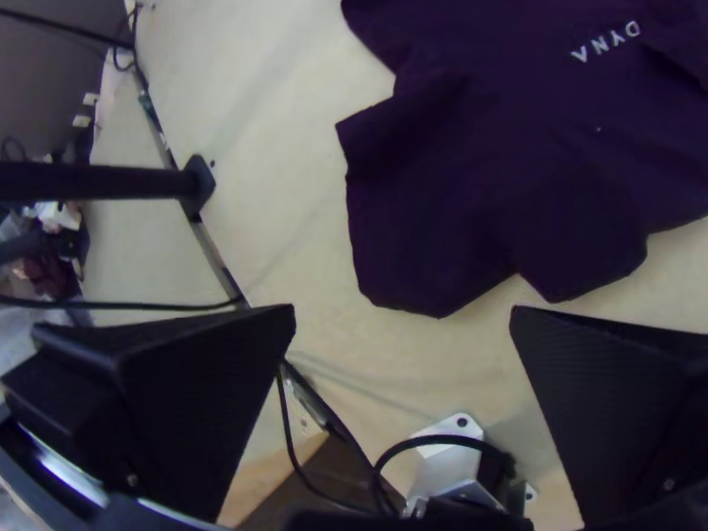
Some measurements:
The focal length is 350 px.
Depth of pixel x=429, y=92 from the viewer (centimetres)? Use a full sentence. In this image, the depth of pixel x=429, y=92 is roughly 17.2 centimetres.
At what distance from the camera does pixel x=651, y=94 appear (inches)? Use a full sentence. Relative to the camera, pixel x=651, y=94 sits at a depth of 5.5 inches.
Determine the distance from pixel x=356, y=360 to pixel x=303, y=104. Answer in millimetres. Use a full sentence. The Euclidean distance from pixel x=356, y=360 to pixel x=303, y=104 measures 202 millimetres.
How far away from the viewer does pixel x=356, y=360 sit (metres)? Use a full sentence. From where the picture was taken, pixel x=356, y=360 is about 0.267 metres away.
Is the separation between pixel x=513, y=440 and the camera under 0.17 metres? no
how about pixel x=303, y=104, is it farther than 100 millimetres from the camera yes
